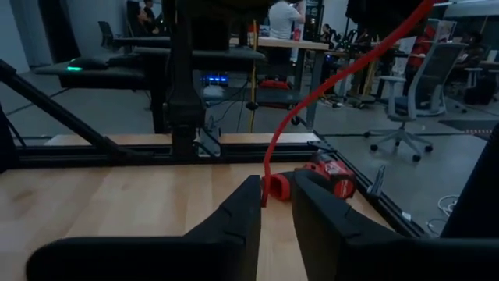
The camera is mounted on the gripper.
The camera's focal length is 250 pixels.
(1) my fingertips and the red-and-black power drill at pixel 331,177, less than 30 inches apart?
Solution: yes
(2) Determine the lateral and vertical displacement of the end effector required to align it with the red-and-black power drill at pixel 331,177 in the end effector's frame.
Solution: right by 5.3 inches and down by 6.7 inches
